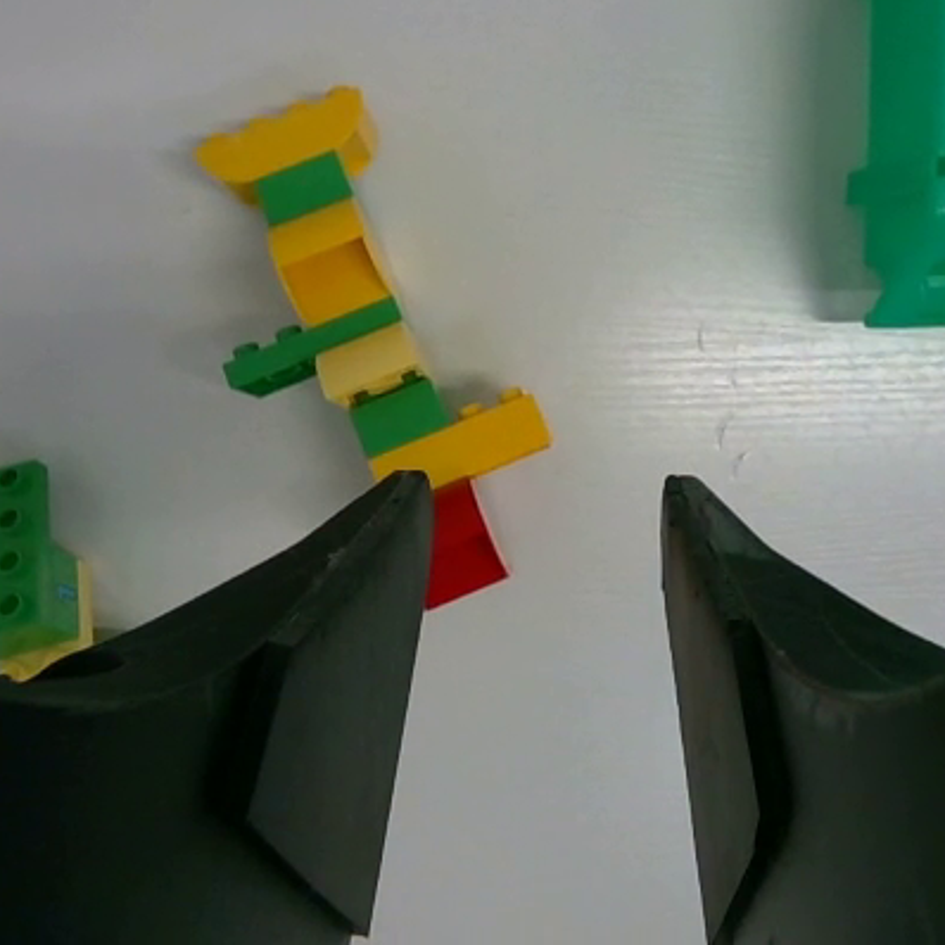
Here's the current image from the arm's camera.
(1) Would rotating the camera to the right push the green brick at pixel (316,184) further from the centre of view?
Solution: Yes
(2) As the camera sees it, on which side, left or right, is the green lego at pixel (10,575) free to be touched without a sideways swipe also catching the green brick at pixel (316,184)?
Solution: Left
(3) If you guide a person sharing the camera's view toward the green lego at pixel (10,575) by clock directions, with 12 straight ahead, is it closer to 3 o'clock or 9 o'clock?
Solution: 9 o'clock
